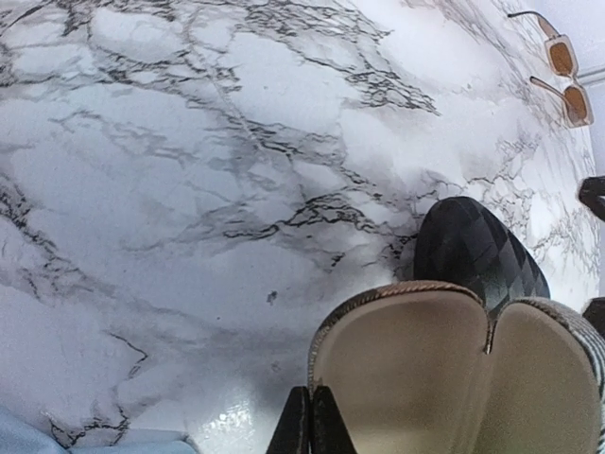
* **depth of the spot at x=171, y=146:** 4.0 inches
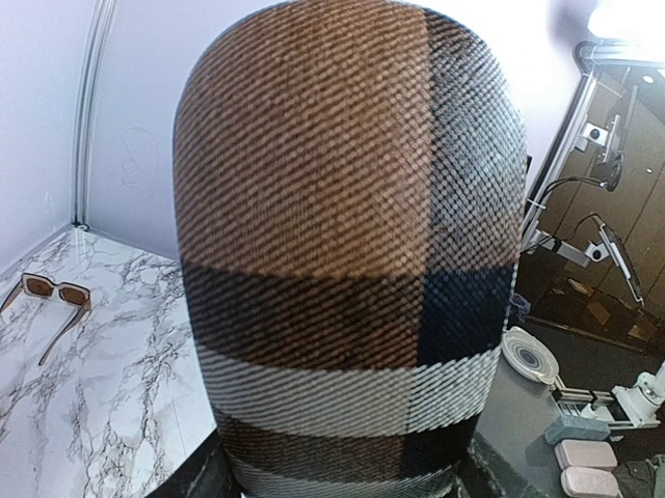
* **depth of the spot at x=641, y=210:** 96.6 inches
